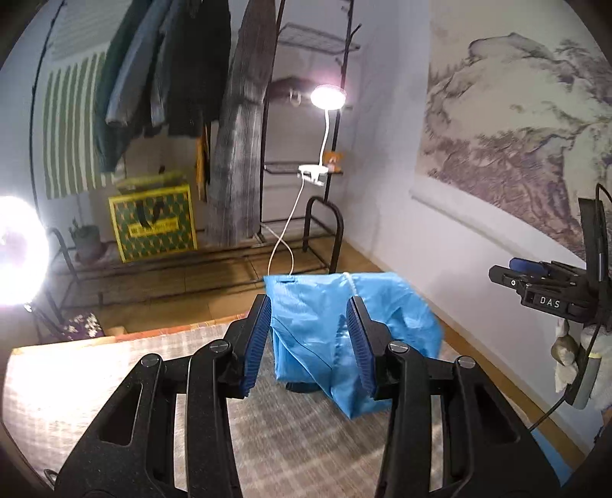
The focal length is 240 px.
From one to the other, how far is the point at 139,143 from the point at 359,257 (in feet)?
4.670

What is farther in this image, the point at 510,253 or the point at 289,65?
the point at 289,65

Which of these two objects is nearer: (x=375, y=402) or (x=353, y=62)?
(x=375, y=402)

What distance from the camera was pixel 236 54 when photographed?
1.616ft

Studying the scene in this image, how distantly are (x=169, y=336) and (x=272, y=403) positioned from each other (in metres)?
0.267

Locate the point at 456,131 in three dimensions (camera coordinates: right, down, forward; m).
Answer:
(0.654, -0.487, 0.798)

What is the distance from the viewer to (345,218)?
1706 mm

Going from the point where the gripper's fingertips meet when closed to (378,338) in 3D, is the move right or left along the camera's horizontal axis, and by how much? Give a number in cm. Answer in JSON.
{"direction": "right", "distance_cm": 2.9}

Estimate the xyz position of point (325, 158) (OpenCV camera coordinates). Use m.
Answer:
(0.087, -0.390, 1.039)

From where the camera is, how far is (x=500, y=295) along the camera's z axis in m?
0.729

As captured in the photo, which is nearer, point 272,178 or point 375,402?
point 375,402

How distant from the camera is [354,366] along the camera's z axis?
332 mm

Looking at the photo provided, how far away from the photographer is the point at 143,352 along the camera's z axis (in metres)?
0.369

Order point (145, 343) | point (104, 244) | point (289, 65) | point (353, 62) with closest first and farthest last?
point (145, 343), point (104, 244), point (289, 65), point (353, 62)

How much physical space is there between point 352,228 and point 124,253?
140.0cm

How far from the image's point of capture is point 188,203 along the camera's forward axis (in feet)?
2.609

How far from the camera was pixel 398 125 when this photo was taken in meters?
1.101

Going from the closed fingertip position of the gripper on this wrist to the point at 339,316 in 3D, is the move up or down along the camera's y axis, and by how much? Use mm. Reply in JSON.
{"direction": "down", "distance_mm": 93}

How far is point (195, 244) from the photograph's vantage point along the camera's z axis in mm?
884

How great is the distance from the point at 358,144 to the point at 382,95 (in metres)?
0.386

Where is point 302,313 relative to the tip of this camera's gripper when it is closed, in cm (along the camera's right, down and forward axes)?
(-0.8, 8.9, 27.9)

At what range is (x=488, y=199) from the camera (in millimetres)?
733

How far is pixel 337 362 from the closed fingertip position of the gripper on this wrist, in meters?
0.261

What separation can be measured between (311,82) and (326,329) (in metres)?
0.875

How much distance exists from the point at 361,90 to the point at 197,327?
5.160 feet

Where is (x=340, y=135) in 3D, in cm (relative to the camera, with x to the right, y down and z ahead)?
(22.2, -71.5, 144.9)

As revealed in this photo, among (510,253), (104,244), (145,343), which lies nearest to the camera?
(145,343)
